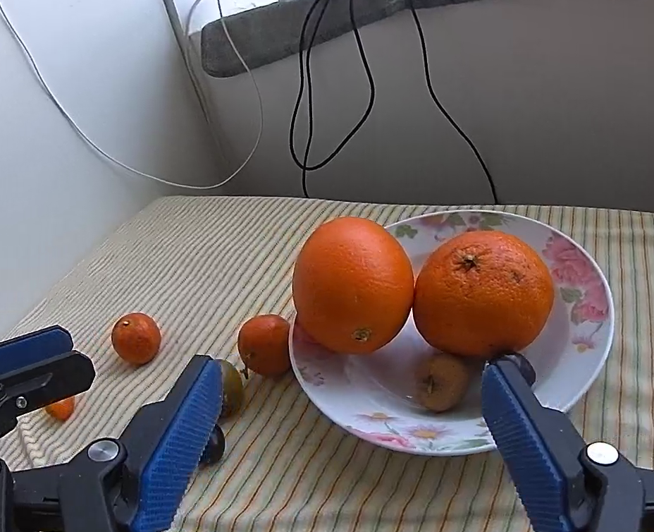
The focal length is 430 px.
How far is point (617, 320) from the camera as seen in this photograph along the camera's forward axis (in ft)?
0.701

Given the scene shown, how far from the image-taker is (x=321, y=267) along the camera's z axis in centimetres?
20.9

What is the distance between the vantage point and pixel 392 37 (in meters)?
0.414

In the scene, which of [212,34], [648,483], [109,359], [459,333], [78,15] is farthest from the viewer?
[212,34]

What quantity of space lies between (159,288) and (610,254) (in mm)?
374

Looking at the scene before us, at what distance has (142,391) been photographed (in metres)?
0.275

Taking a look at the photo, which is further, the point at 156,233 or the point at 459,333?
the point at 156,233

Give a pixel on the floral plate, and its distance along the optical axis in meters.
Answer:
(583, 314), 0.198 meters

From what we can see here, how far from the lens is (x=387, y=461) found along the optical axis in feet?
0.644

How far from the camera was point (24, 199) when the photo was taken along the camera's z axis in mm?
411

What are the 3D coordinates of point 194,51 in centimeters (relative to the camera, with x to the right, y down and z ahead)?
(-20.0, -31.5, 56.4)

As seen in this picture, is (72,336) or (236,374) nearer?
(236,374)

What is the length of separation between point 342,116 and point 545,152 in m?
0.241

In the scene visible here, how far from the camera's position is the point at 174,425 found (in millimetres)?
84

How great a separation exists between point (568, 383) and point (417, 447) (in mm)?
75

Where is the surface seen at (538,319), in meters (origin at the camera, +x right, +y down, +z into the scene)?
(0.100, 0.026, 0.188)

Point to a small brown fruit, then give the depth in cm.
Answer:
[440, 381], 19.6 cm

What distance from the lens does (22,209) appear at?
411 mm

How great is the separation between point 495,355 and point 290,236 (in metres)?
0.231
